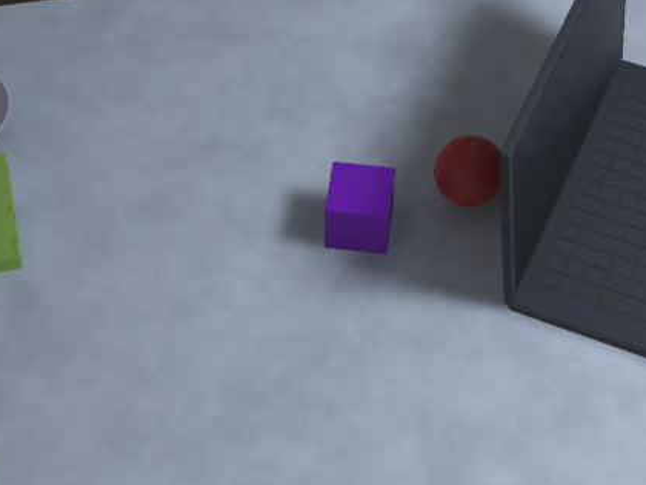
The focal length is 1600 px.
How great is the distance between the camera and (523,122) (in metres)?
1.30

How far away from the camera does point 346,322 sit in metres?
1.44

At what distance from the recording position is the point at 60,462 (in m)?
1.35

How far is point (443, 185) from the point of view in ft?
4.87

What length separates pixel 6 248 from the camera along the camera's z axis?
146.7 cm

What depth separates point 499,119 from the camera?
5.182 feet

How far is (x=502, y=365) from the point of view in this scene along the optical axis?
141.0 cm

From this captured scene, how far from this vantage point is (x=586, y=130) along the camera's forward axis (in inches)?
60.52
